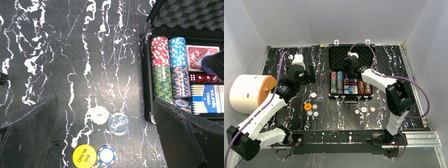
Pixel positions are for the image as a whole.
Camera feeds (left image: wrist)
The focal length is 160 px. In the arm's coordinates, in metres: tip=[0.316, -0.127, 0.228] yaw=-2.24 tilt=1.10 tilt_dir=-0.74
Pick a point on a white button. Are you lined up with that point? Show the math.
White button: at (99, 114)
Going straight down, the gripper lands at: (91, 108)
Error right in the image ≈ 0.016 m
Error up in the image ≈ -0.013 m
Image right, in the arm's axes = (cos(yaw), sin(yaw)) = (cos(-2.24), sin(-2.24)) = (-0.620, -0.784)
Image up, in the arm's axes = (-sin(yaw), cos(yaw)) = (0.784, -0.620)
Move = error right × image right + error up × image up = 0.016 × (-0.620, -0.784) + (-0.013) × (0.784, -0.620) = (-0.020, -0.004) m
Goal = tip + move = (0.316, -0.127) + (-0.020, -0.004) = (0.296, -0.131) m
Length of the move = √((-0.020)² + (-0.004)²) = 0.02040 m
Lined up (within 0.02 m)? 0.02040 ≥ 0.02, so no
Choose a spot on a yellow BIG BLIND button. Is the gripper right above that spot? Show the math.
Yellow BIG BLIND button: at (84, 155)
Going straight down, the gripper lands at: (91, 108)
Error right in the image ≈ -0.013 m
Error up in the image ≈ -0.096 m
Image right, in the arm's axes = (cos(yaw), sin(yaw)) = (cos(-2.24), sin(-2.24)) = (-0.620, -0.784)
Image up, in the arm's axes = (-sin(yaw), cos(yaw)) = (0.784, -0.620)
Move = error right × image right + error up × image up = -0.013 × (-0.620, -0.784) + (-0.096) × (0.784, -0.620) = (-0.067, 0.070) m
Goal = tip + move = (0.316, -0.127) + (-0.067, 0.070) = (0.249, -0.057) m
Length of the move = √((-0.067)² + 0.070²) = 0.097 m
Lined up (within 0.02 m)? 0.097 ≥ 0.02, so no
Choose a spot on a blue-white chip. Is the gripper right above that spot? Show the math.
Blue-white chip: at (106, 155)
Going straight down, the gripper lands at: (91, 108)
Error right in the image ≈ 0.034 m
Error up in the image ≈ -0.097 m
Image right, in the arm's axes = (cos(yaw), sin(yaw)) = (cos(-2.24), sin(-2.24)) = (-0.620, -0.784)
Image up, in the arm's axes = (-sin(yaw), cos(yaw)) = (0.784, -0.620)
Move = error right × image right + error up × image up = 0.034 × (-0.620, -0.784) + (-0.097) × (0.784, -0.620) = (-0.097, 0.033) m
Goal = tip + move = (0.316, -0.127) + (-0.097, 0.033) = (0.219, -0.094) m
Length of the move = √((-0.097)² + 0.033²) = 0.102 m
Lined up (within 0.02 m)? 0.102 ≥ 0.02, so no
